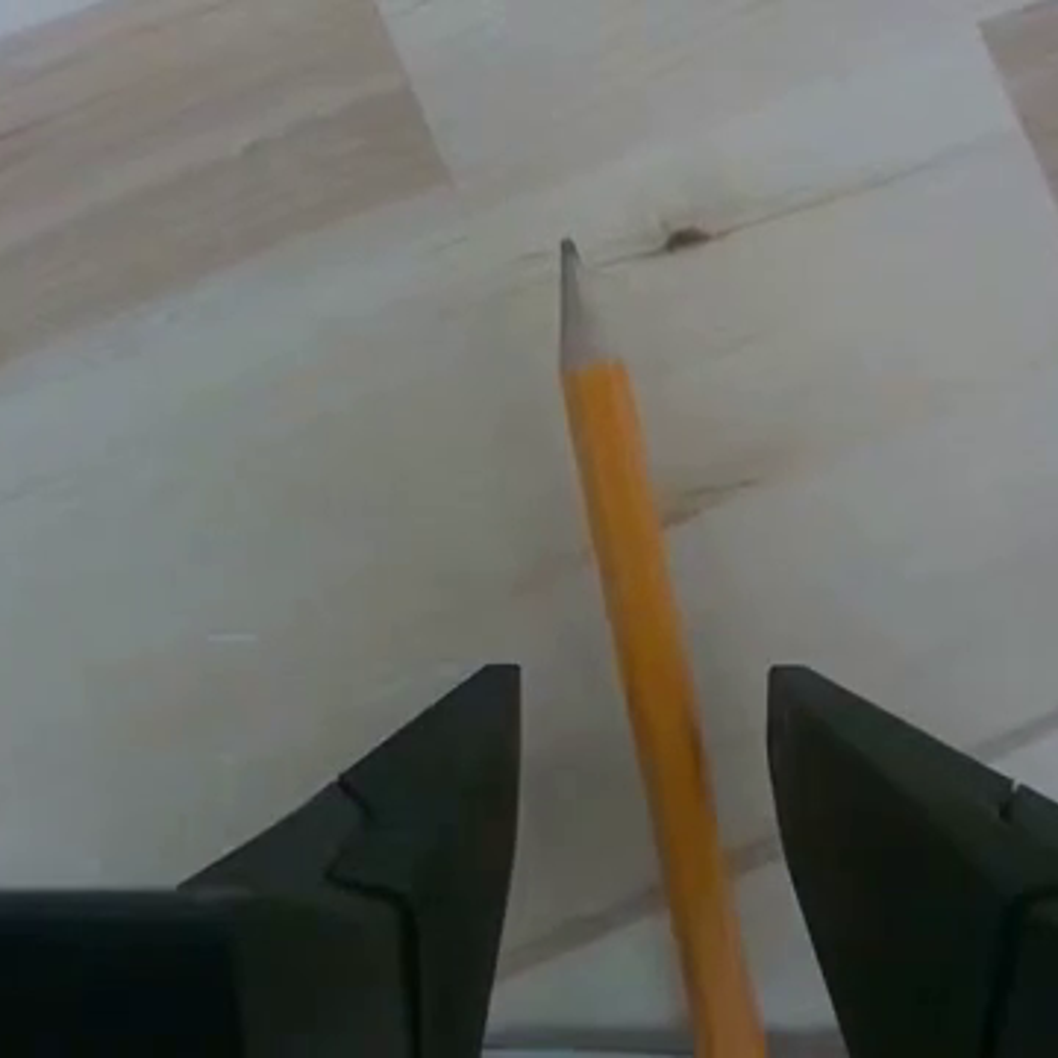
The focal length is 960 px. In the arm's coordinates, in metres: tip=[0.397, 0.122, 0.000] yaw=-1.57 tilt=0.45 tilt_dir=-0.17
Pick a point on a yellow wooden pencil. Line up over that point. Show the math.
Yellow wooden pencil: at (618, 574)
Spot straight below the gripper: (638, 690)
Error right in the picture ≈ -0.002 m
Error up in the picture ≈ 0.014 m
Picture right, in the arm's axes = (cos(yaw), sin(yaw)) = (cos(-1.57), sin(-1.57)) = (0.001, -1.000)
Picture up, in the arm's axes = (-sin(yaw), cos(yaw)) = (1.000, 0.001)
Move = error right · picture right + error up · picture up = -0.002 · (0.001, -1.000) + 0.014 · (1.000, 0.001) = (0.014, 0.002) m
New position = tip + move = (0.397, 0.122) + (0.014, 0.002) = (0.411, 0.124) m
Length of the move = √(0.014² + 0.002²) = 0.014 m
Lined up already (within 0.02 m)? 0.014 < 0.02, so yes
